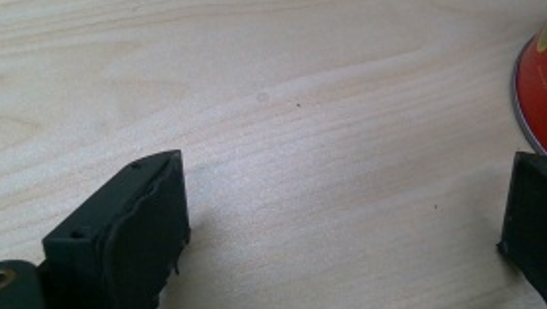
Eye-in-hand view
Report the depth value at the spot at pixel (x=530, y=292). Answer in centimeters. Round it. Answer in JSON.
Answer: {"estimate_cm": 10}
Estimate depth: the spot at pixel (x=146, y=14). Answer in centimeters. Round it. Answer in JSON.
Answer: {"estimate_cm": 15}
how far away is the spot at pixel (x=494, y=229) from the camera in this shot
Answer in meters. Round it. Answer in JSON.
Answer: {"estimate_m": 0.10}
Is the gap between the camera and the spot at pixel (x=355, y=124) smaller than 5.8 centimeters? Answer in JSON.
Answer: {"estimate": false}
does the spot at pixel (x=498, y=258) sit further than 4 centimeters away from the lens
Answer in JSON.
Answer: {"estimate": true}
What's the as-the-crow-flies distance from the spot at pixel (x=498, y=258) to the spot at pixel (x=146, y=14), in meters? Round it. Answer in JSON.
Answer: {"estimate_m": 0.13}
